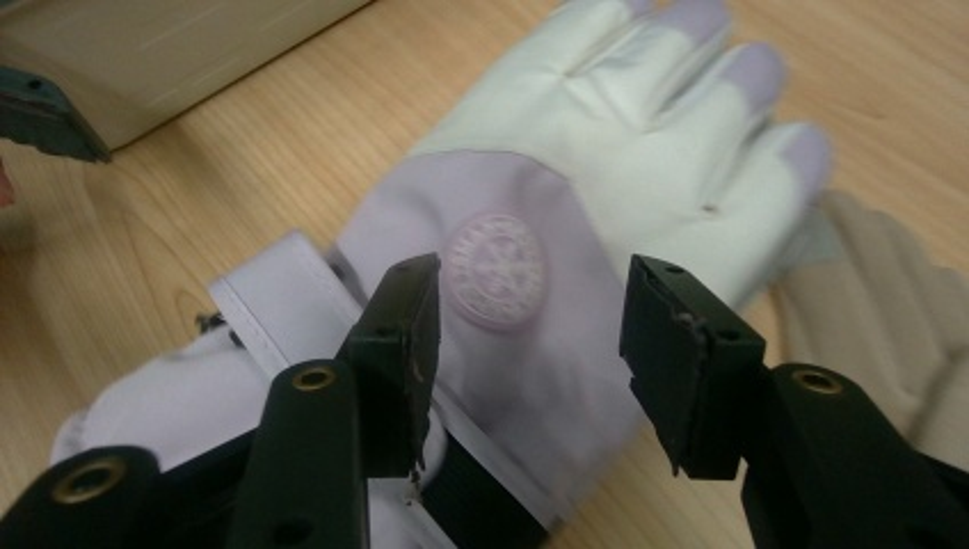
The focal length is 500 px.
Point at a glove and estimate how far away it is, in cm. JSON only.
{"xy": [606, 154], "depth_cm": 14.1}
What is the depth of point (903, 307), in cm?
17.5
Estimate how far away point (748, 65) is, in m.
0.16
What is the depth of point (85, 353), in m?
0.19
